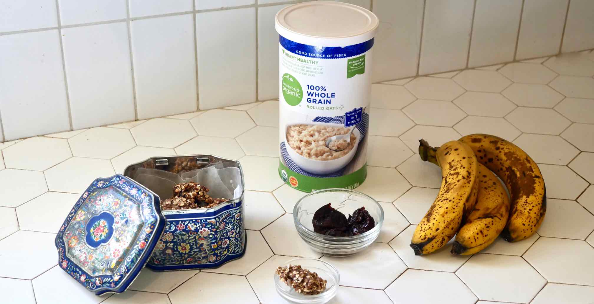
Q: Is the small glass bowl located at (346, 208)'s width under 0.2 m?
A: Yes.
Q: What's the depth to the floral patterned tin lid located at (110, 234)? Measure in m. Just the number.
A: 1.14
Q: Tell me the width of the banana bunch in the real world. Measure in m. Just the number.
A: 0.19
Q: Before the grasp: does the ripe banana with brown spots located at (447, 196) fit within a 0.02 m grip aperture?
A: No.
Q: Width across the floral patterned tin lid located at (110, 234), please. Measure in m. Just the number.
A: 0.13
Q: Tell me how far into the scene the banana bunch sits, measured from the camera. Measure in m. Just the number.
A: 1.28
